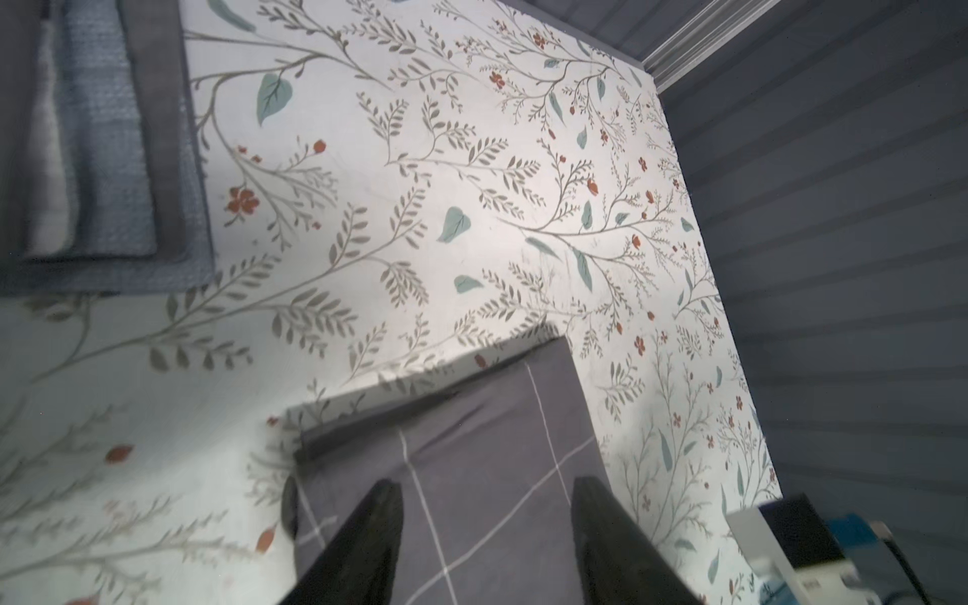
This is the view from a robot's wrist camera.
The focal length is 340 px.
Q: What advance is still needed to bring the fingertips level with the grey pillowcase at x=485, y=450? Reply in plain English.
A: The grey pillowcase at x=485, y=450 lies ahead of the gripper tips, along the gripper axis, by 7.4 centimetres.
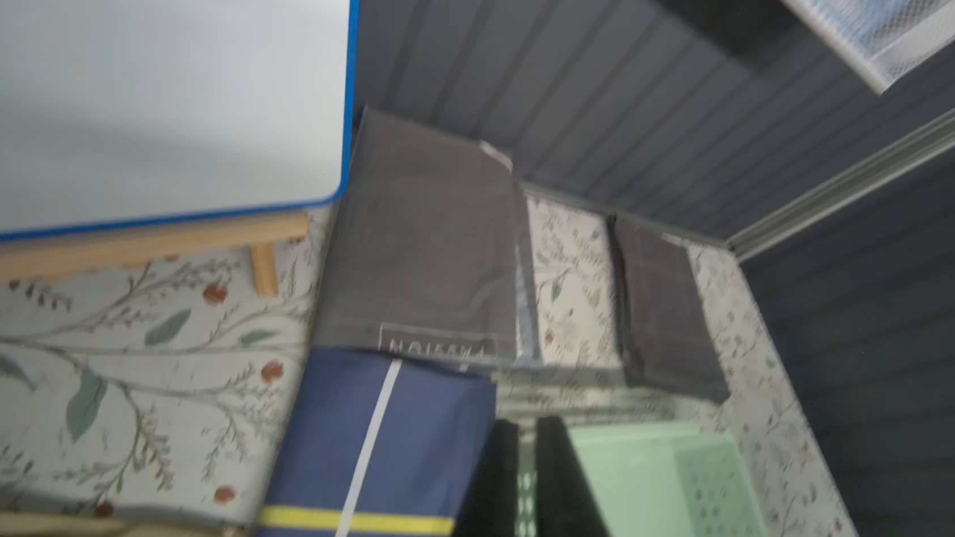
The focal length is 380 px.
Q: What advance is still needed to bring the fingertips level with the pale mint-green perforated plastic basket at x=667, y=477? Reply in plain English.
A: The pale mint-green perforated plastic basket at x=667, y=477 lies ahead of the gripper tips, along the gripper axis, by 20.1 centimetres.
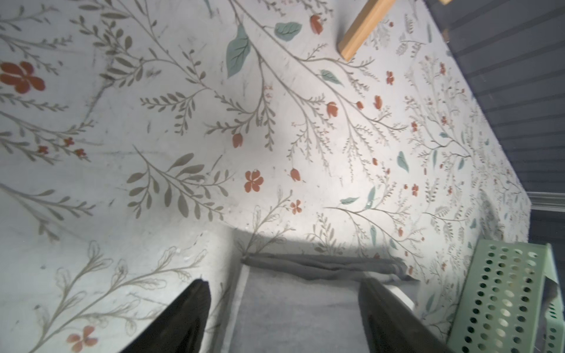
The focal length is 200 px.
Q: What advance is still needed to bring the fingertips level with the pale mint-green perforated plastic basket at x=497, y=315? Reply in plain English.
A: The pale mint-green perforated plastic basket at x=497, y=315 lies ahead of the gripper tips, along the gripper axis, by 11.3 centimetres.
